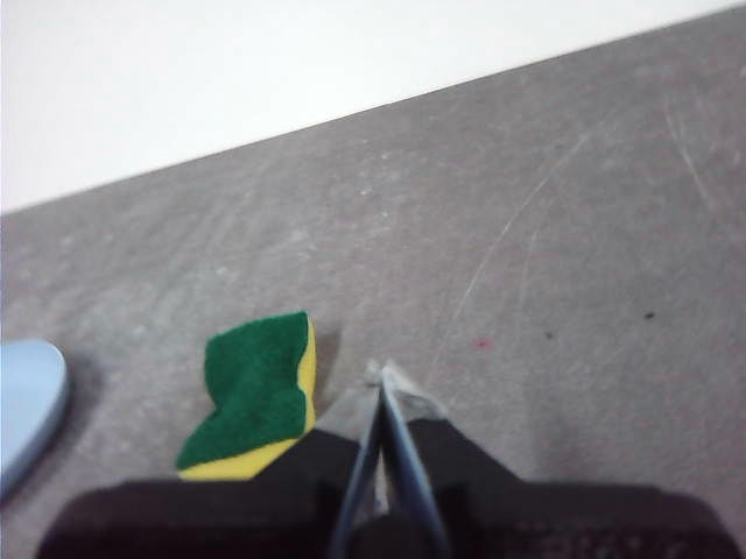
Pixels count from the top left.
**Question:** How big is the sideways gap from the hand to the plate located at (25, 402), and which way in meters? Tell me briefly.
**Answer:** It comes to 0.260 m to the left.

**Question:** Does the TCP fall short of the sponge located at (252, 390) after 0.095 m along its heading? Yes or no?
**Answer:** Yes.

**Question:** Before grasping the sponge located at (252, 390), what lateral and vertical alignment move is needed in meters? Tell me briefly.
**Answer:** I'd say 0.069 m to the left and 0.086 m down.

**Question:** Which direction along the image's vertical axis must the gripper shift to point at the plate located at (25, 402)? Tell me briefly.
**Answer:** Shift down.

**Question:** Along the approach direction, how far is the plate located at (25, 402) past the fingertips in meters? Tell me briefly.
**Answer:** 0.211 m more.

